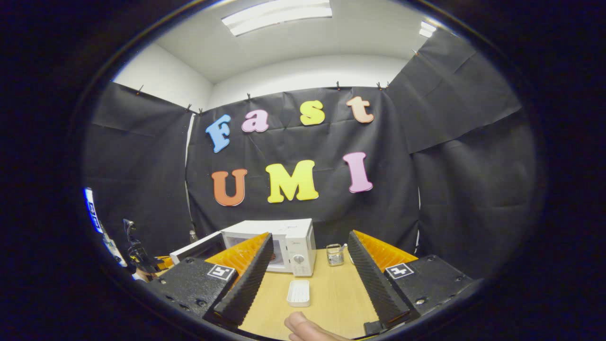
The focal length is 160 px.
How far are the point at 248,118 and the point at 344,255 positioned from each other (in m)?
1.312

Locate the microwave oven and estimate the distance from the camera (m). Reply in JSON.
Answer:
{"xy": [283, 244], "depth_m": 0.555}

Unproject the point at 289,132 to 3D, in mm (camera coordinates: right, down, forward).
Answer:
(-105, -348, 1091)

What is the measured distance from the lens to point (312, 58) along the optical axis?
158.9 cm

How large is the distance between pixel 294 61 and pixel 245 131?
153.2cm

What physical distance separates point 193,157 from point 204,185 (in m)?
0.336

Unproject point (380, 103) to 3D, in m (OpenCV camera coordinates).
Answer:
(0.634, -0.663, 1.014)

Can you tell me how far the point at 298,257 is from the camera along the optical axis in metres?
0.513

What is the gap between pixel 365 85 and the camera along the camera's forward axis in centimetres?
110.8

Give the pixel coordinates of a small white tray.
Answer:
(298,292)

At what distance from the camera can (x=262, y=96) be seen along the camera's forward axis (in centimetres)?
116.9

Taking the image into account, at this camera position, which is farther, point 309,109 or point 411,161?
point 309,109

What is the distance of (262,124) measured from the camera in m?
1.110

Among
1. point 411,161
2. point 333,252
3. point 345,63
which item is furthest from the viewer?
point 345,63

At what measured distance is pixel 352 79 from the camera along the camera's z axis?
1406mm

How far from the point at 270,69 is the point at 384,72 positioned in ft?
5.186

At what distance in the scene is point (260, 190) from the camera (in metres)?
1.034

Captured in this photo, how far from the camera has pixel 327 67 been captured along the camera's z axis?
1501 millimetres

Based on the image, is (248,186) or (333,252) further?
(248,186)
